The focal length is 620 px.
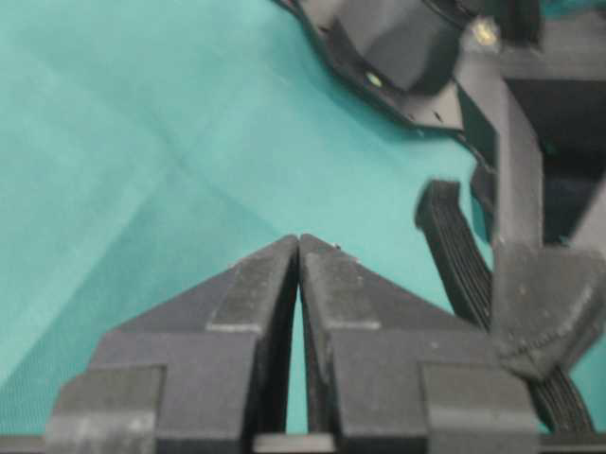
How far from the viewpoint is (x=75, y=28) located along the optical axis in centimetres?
40.7

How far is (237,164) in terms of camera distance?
16.32 inches

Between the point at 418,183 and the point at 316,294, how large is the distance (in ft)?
1.421

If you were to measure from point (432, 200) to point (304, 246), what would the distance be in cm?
4.8

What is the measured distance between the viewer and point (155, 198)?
0.361 m

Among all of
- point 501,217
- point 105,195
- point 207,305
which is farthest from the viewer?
point 105,195

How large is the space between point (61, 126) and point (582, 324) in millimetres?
306

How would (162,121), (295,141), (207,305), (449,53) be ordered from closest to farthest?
(207,305) → (162,121) → (295,141) → (449,53)

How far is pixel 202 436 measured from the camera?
0.066 metres

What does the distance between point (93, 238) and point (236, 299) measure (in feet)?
0.807

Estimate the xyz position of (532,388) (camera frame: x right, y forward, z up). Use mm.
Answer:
(53, 139, -35)

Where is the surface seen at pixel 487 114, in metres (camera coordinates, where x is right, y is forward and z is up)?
(0.050, 0.164, 0.032)

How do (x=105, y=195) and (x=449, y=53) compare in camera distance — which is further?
(x=449, y=53)

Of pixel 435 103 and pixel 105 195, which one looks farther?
pixel 435 103

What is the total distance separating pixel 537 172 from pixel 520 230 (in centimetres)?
2.3

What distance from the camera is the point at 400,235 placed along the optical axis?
1.525ft

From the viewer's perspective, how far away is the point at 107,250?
0.324 meters

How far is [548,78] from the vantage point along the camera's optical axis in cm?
16.3

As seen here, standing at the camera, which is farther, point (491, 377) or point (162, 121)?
point (162, 121)

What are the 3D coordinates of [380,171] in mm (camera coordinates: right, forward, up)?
(65, 500, 52)

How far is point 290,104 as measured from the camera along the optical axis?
0.488 m

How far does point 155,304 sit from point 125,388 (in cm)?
25.8

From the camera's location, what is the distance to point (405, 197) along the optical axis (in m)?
0.498
